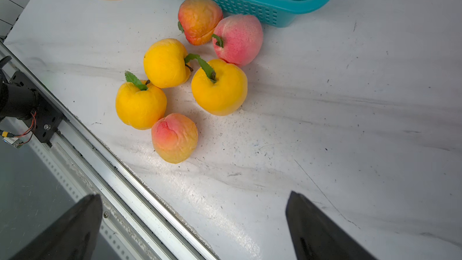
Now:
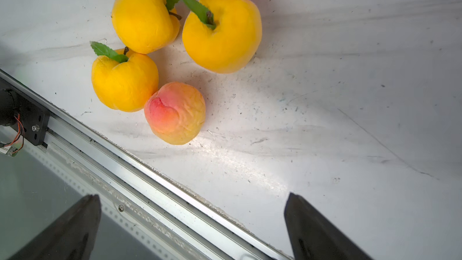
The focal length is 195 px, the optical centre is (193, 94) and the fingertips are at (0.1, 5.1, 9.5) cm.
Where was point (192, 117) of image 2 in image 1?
[187, 142]
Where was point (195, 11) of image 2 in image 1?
[204, 68]
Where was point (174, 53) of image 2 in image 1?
[181, 92]
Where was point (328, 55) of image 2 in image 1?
[292, 119]
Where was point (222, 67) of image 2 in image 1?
[215, 110]
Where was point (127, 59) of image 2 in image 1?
[146, 89]
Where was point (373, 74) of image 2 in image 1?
[321, 140]
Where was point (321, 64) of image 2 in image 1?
[286, 124]
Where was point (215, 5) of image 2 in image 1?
[218, 68]
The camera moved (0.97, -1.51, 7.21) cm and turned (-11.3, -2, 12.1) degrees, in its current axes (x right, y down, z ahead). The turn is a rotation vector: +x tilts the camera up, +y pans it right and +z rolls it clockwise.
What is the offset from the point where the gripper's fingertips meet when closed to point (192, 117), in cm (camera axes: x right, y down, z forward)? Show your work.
Same point in image 1: (187, 142)
Lens distortion: small, but non-square pixels can throw off triangulation
Depth ≈ 20.6 cm
Right of the camera = (x - centre x) × depth / focal length = (192 - 193) × 20.6 / 195 = -0.1 cm
Down from the camera = (y - centre y) × depth / focal length = (117 - 94) × 20.6 / 195 = 2.4 cm
Offset = (right, down, depth) - fingertips = (-0.1, 2.4, 20.6) - (0.1, 5.1, 9.5) = (-0.2, -2.7, 11.1) cm
Between the fingers? no
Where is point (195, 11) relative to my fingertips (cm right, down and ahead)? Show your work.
Same point in image 1: (204, 68)
Lens distortion: small, but non-square pixels can throw off triangulation
Depth ≈ 17.8 cm
Right of the camera ≈ 0.2 cm
Down from the camera ≈ -7.1 cm
Offset = (right, down, depth) - fingertips = (0.2, -7.1, 17.8) - (0.1, 5.1, 9.5) = (0.1, -12.2, 8.3) cm
Between the fingers? no
